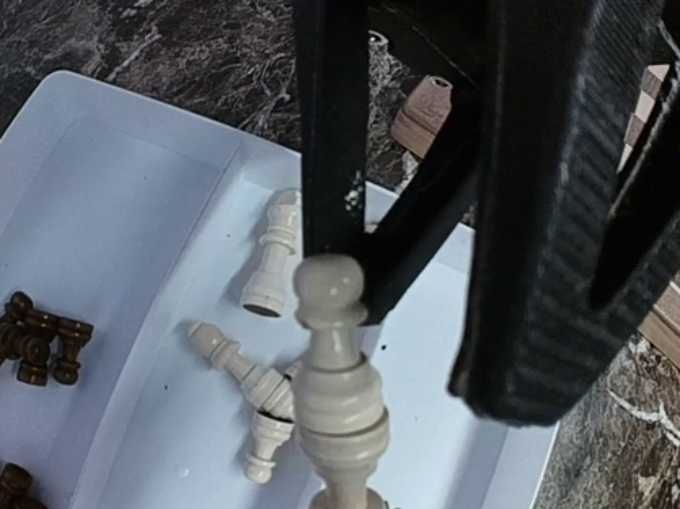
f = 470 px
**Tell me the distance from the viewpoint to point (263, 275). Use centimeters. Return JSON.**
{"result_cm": 18.3}

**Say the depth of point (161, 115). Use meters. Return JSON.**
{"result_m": 0.185}

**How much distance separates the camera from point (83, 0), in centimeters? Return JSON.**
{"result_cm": 24.0}

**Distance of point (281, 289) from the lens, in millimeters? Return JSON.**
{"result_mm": 183}

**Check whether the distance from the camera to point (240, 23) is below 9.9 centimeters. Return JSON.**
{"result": false}

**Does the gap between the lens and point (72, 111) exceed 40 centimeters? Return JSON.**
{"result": false}

